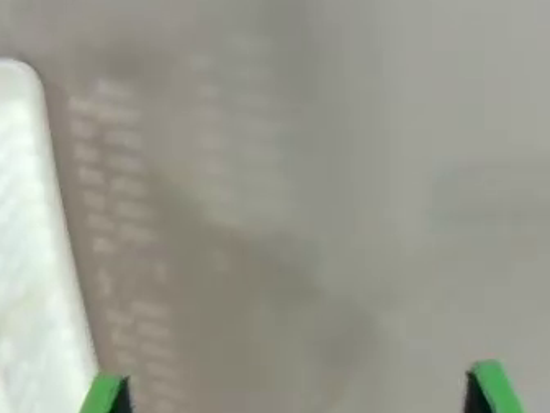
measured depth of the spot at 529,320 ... 27 centimeters
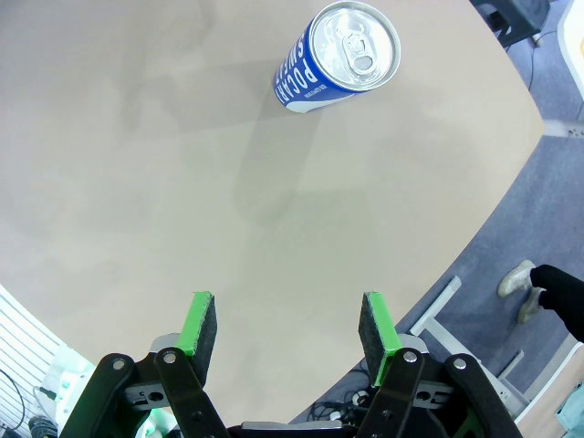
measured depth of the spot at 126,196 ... 27 centimeters
